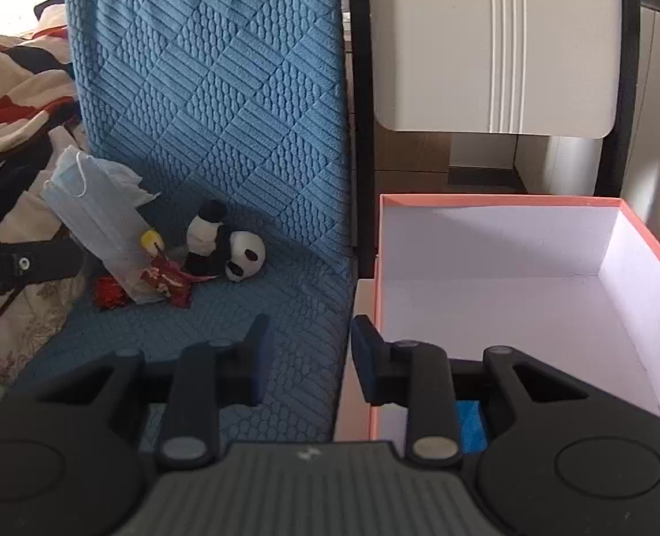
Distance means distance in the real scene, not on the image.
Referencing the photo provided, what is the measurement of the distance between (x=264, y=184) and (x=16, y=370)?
0.39 meters

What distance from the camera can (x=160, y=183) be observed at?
1.739 feet

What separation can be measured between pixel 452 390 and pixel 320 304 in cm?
40.8

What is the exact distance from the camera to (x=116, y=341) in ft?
1.49

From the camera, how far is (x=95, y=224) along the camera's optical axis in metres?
0.51

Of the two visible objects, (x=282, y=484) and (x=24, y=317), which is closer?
(x=282, y=484)

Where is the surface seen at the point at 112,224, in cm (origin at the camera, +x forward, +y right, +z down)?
(53.0, -29.6, -5.4)

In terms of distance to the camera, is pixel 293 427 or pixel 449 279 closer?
pixel 293 427

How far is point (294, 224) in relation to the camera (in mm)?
530

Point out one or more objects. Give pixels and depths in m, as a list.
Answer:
- small panda plush (227, 251): 0.519 m
- blue face mask (97, 206): 0.501 m

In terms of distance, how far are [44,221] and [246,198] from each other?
26.5cm

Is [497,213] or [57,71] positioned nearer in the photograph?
[497,213]

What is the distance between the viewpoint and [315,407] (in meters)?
0.39

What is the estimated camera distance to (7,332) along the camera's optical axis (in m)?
0.39

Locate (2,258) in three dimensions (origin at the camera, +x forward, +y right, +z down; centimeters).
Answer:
(11.9, -11.6, 0.0)

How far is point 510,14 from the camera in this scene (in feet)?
1.18

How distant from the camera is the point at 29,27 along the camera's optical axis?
1064 mm

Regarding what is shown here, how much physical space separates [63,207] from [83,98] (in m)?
0.15
